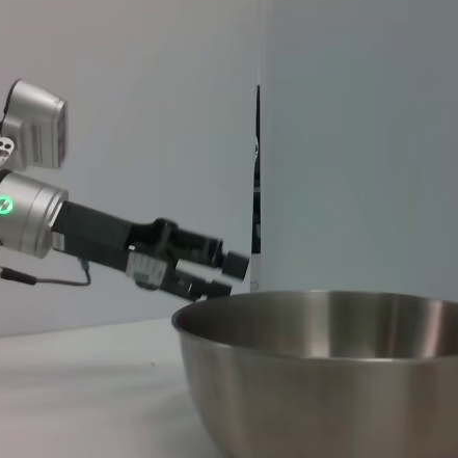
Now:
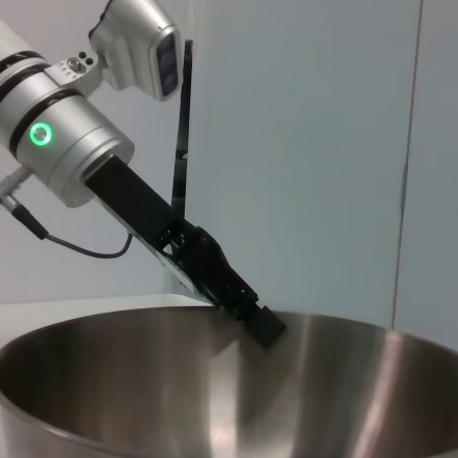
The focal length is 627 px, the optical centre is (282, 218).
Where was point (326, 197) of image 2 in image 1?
[406, 207]
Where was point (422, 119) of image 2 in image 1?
out of view
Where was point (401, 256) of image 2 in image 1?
out of view
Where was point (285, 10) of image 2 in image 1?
[353, 32]
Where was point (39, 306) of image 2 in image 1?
[141, 326]
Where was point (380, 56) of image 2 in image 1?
[452, 68]
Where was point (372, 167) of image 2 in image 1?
[451, 174]
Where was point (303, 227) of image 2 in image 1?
[385, 237]
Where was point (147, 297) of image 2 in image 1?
hidden
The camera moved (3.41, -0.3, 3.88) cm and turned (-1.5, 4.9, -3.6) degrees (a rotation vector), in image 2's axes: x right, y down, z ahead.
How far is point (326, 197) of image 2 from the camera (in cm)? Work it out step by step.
Same point in image 1: (406, 207)
Lens distortion: small
Corrected for the turn = (406, 207) rotated by (1.5, -4.9, 3.6) degrees = (352, 197)
Parallax in x = 352 - 326 = 26 px
Pixels from centre = 352 - 282 = 70 px
Depth = (focal length * move right - pixels from centre * move ahead) / parallax = (627 * 3.41 - 70 * 3.88) / 26 = (2138.07 - 271.6) / 26 = 1866.47 / 26 = 71.8 cm
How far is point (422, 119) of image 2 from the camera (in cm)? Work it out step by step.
Same point in image 1: out of view, so can't triangulate
Estimated depth ≈ 62.4 cm
